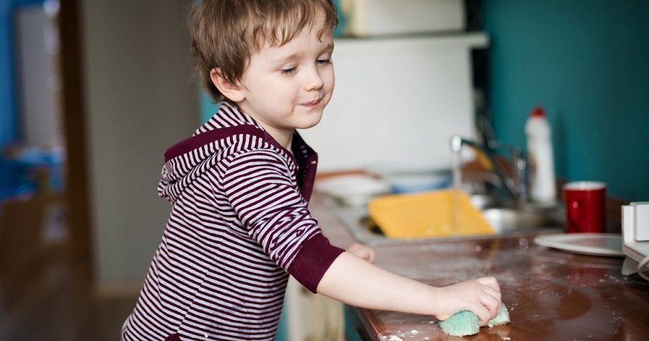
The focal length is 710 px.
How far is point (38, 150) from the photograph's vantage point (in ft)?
27.1

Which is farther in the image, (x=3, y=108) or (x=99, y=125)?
(x=3, y=108)

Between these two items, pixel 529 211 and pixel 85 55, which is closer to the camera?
pixel 529 211

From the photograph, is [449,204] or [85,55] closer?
[449,204]

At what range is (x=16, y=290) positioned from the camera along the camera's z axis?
4469 mm

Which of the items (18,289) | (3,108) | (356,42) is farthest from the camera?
(3,108)

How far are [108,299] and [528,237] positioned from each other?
11.3 ft

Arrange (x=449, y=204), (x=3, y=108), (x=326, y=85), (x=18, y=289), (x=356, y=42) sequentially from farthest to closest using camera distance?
(x=3, y=108), (x=18, y=289), (x=356, y=42), (x=449, y=204), (x=326, y=85)

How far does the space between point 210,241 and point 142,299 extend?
195 millimetres

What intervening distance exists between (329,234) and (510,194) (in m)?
0.66

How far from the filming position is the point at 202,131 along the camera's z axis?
1046 millimetres

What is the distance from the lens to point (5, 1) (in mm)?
8562

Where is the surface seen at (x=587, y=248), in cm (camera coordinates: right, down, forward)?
(48, 14, 129)

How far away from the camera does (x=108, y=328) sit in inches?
147

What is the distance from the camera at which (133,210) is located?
15.2 feet

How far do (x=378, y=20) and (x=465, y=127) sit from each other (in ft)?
1.64

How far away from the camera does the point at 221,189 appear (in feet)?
3.21

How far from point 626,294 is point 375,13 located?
1.66 m

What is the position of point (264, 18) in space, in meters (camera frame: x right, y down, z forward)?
(-0.08, -0.21, 0.99)

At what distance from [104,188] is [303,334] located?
10.4ft

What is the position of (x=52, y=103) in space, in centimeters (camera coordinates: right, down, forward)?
(-357, -88, 929)

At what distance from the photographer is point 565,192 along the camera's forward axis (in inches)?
58.2

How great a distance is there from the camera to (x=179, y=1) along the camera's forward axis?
14.9 ft
